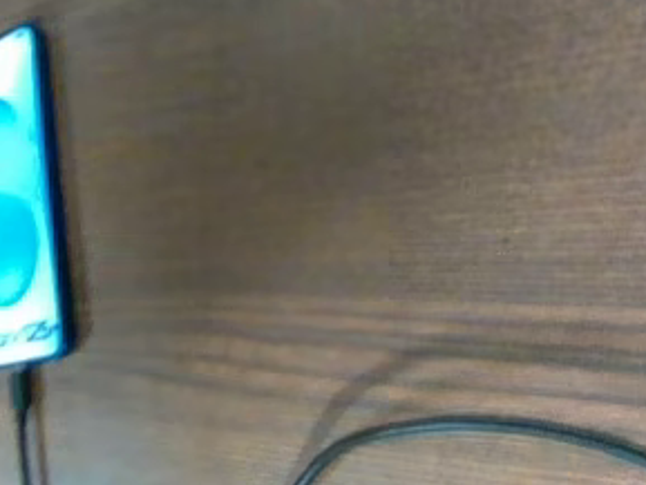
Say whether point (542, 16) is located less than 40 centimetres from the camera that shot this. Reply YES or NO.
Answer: YES.
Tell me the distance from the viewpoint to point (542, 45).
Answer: 23.2 centimetres.
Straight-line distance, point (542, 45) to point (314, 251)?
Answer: 9.9 centimetres.
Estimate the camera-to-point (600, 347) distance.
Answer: 21.8 centimetres.
